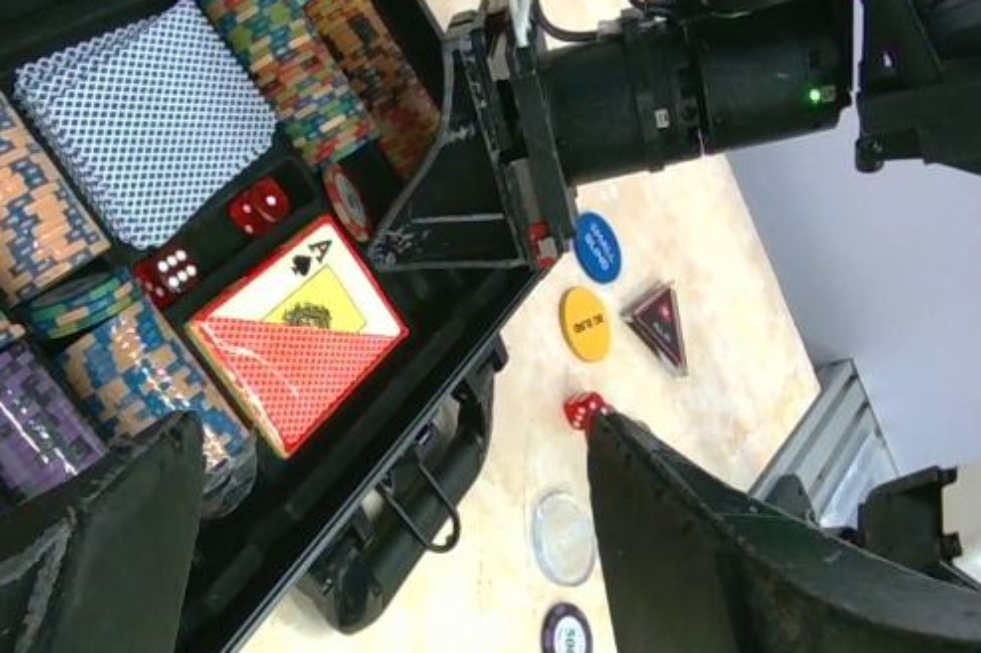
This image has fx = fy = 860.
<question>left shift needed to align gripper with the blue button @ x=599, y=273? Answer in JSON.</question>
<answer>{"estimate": false}</answer>
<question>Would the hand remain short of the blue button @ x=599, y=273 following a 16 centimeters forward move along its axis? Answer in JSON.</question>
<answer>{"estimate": true}</answer>
